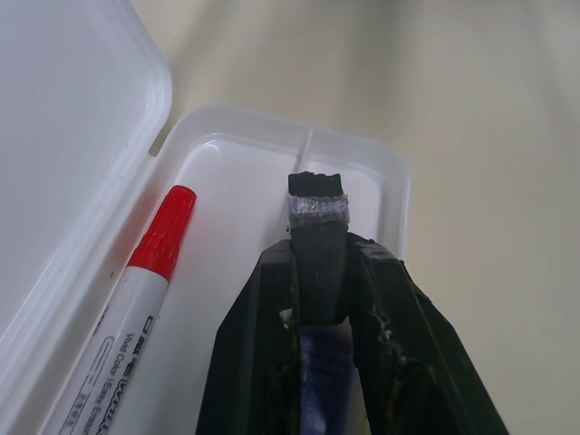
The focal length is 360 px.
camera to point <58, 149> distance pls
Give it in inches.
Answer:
3.8 in
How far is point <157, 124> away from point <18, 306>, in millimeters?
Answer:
71 mm
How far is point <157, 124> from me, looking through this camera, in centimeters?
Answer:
12.6 cm
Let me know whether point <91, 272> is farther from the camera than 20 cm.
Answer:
no
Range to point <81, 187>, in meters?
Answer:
0.104 m
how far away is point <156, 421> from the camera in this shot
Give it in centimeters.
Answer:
9.9 cm
